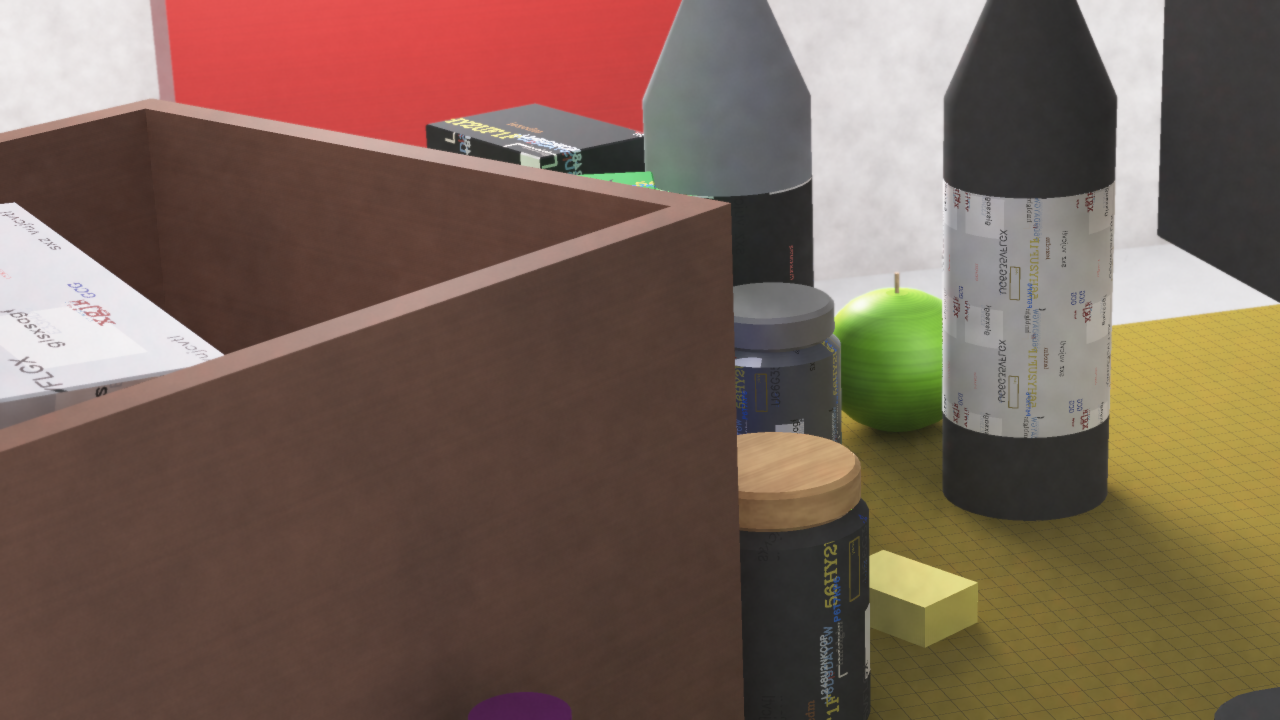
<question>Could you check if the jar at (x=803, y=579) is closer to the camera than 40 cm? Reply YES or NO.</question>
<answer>NO.</answer>
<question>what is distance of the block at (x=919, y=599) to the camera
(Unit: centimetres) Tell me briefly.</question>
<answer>Close to 97.2 cm.</answer>
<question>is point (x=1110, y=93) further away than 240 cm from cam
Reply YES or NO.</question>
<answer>NO.</answer>
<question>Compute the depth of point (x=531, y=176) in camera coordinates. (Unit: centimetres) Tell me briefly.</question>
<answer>About 82.6 cm.</answer>
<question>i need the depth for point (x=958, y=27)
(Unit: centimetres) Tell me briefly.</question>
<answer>361.5 cm or so.</answer>
